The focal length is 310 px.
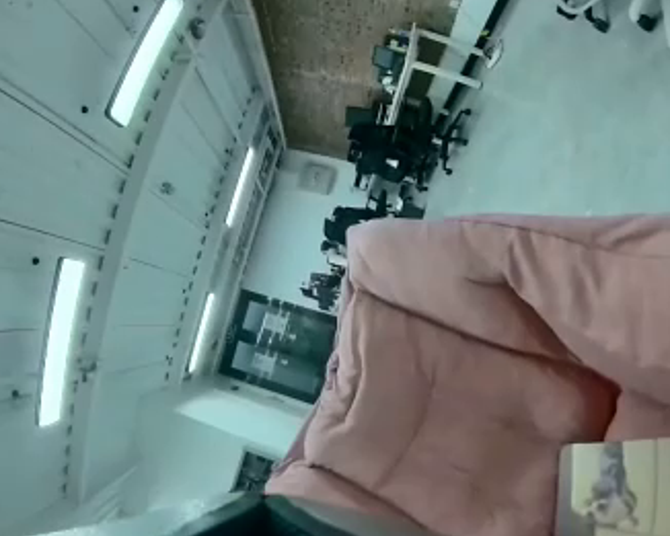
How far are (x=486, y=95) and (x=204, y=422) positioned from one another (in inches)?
196.41

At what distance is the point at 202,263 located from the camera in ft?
15.352

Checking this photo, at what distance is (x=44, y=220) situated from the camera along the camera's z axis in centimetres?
177.5

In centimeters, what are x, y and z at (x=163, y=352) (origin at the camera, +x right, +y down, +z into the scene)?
(-252.7, 118.3, 402.8)

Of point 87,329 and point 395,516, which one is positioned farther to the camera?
point 87,329

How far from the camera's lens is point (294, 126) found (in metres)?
6.027

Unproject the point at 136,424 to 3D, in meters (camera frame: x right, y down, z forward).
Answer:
(-2.692, 2.076, 3.329)

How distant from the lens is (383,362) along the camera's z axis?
581 millimetres

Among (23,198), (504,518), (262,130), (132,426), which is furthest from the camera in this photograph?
(262,130)

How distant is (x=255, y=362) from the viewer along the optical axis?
503.6 centimetres

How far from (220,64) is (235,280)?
334.0 cm

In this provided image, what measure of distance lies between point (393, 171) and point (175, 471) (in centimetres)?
530.8

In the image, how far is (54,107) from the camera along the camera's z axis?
5.494ft

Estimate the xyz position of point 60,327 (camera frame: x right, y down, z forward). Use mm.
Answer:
(-1874, 322, 1611)

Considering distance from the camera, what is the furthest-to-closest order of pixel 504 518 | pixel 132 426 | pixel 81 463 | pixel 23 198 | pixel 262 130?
1. pixel 262 130
2. pixel 132 426
3. pixel 81 463
4. pixel 23 198
5. pixel 504 518

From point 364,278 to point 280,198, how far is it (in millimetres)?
5352

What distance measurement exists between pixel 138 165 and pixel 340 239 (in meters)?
2.351

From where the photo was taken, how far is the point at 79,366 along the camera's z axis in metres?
2.163

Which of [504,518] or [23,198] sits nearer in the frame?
[504,518]

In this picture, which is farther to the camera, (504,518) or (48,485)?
(48,485)

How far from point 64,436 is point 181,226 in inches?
118.12

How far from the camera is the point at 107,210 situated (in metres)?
2.503

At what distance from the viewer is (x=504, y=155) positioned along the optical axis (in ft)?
7.994
